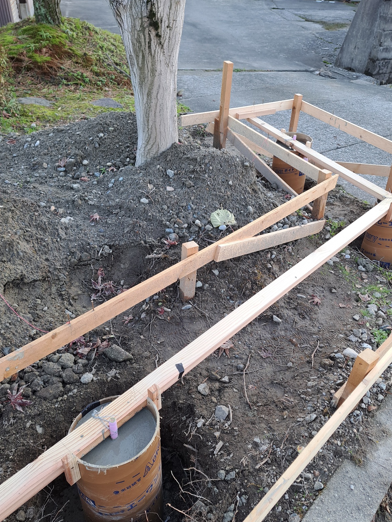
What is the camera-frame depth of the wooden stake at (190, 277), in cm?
223.8
